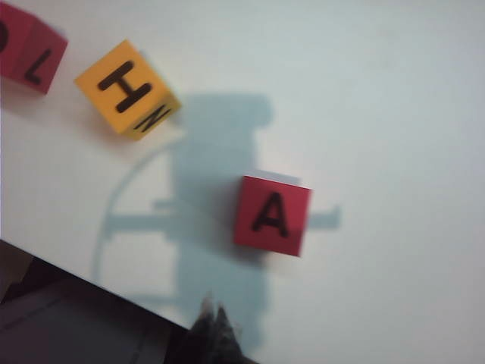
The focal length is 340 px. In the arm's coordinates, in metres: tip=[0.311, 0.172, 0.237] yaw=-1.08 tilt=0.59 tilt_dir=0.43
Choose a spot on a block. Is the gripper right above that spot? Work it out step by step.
Block: at (272, 216)
Where the gripper would land: (229, 231)
Error right in the picture ≈ 0.032 m
Error up in the picture ≈ 0.017 m
Picture right, in the arm's axes = (cos(yaw), sin(yaw)) = (cos(-1.08), sin(-1.08)) = (0.471, -0.882)
Picture up, in the arm's axes = (-sin(yaw), cos(yaw)) = (0.882, 0.471)
Move = error right × picture right + error up × picture up = 0.032 × (0.471, -0.882) + 0.017 × (0.882, 0.471) = (0.030, -0.020) m
New position = tip + move = (0.311, 0.172) + (0.030, -0.020) = (0.341, 0.152) m
Length of the move = √(0.030² + (-0.020)²) = 0.036 m
Lined up (within 0.02 m)? 0.036 ≥ 0.02, so no
